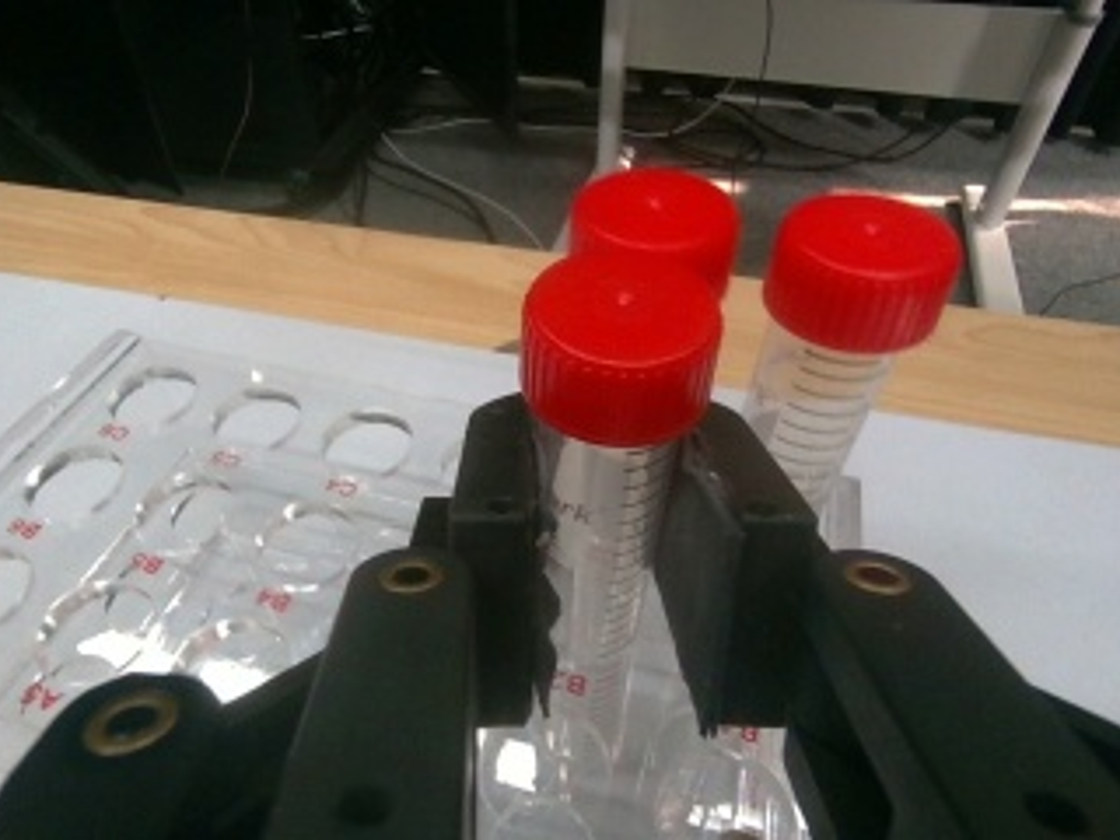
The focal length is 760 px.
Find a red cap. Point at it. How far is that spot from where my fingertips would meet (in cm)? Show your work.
Where the fingertips would meet: pixel (583, 463), depth ~ 11.2 cm
Red cap: pixel (621, 334), depth ~ 6.5 cm
Ahead = object depth - fingertip depth = 6.5 - 11.2 = -4.7 cm
Right of the fingertips ~ 0.0 cm
Down from the fingertips ~ -1.4 cm
Distance = sqrt(ahead**2 + right**2 + down**2) = sqrt((-4.7)**2 + 0.0**2 + (-1.4)**2) = 4.9 cm
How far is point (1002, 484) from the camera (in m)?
0.225
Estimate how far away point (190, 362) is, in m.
0.164
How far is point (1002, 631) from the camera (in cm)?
19.1
